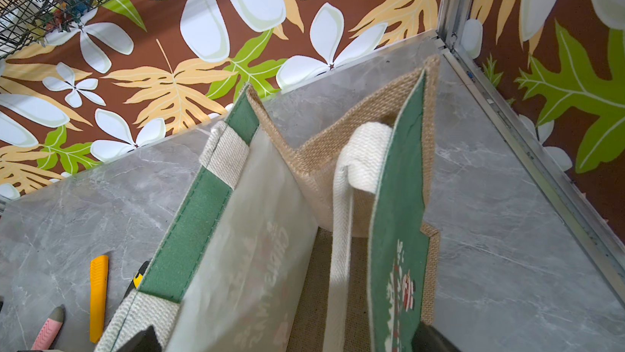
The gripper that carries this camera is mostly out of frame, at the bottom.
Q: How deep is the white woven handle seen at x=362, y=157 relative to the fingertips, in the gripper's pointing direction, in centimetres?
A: 6.5 cm
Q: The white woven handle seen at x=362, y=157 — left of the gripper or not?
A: No
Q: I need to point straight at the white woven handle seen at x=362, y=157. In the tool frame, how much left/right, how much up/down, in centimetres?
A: Right by 4.2 cm / up by 4.7 cm
